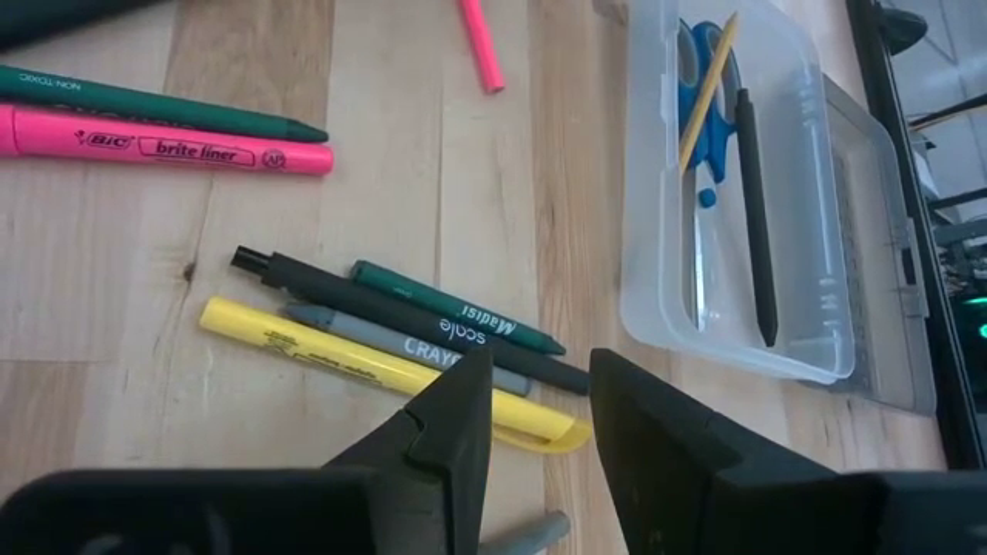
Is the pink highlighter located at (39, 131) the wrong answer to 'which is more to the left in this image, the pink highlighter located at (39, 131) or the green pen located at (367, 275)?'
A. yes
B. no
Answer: B. no
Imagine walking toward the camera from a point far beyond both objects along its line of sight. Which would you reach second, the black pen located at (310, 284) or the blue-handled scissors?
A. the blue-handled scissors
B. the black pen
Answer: B. the black pen
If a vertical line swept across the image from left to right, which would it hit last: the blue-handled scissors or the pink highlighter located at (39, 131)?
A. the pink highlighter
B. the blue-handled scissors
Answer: B. the blue-handled scissors
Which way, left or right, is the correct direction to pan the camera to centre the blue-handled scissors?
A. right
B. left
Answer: A. right
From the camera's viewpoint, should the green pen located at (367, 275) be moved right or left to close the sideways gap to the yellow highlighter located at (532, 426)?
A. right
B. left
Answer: A. right
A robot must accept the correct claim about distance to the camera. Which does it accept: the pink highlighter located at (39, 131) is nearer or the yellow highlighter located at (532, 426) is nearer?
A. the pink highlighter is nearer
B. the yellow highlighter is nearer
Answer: A. the pink highlighter is nearer
